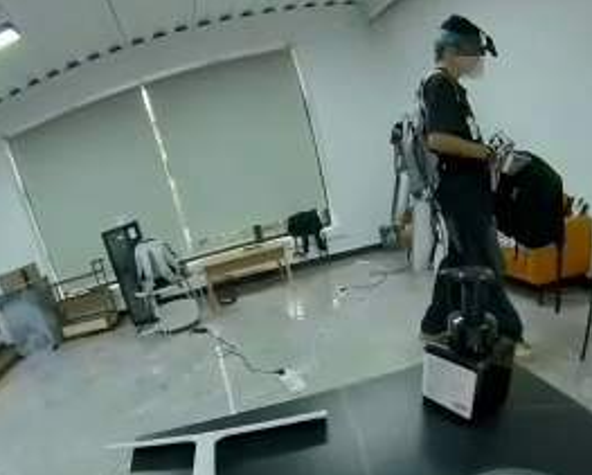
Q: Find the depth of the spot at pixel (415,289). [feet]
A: 10.0 feet
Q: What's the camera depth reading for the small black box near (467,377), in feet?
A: 1.0 feet
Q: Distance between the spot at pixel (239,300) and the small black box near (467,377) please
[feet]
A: 11.0 feet
